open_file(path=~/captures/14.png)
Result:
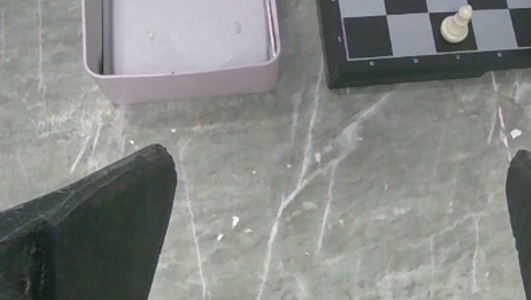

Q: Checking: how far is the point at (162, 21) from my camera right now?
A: 413 mm
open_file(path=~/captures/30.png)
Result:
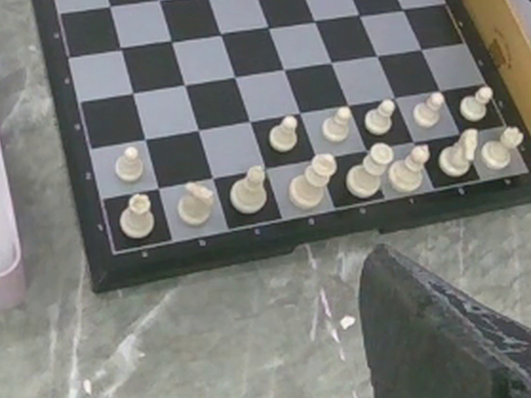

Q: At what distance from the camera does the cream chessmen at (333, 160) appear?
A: 474 mm
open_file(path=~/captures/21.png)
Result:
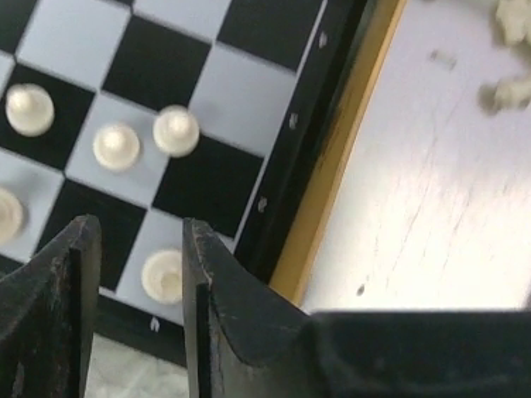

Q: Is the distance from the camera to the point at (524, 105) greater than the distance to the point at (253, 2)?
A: Yes
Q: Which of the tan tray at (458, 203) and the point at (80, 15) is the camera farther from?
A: The tan tray at (458, 203)
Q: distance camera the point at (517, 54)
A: 254 mm
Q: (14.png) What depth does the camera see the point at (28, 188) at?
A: 385 mm
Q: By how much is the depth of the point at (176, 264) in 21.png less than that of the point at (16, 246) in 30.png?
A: 192 mm
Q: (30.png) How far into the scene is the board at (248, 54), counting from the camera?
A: 507 mm
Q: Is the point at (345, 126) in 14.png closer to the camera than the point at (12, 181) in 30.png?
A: Yes
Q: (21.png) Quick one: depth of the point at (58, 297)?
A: 117 mm
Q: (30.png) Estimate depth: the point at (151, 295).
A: 446 mm
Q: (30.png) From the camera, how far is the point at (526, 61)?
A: 519 mm
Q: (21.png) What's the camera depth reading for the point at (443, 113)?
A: 248 mm
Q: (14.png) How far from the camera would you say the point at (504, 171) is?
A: 390 mm
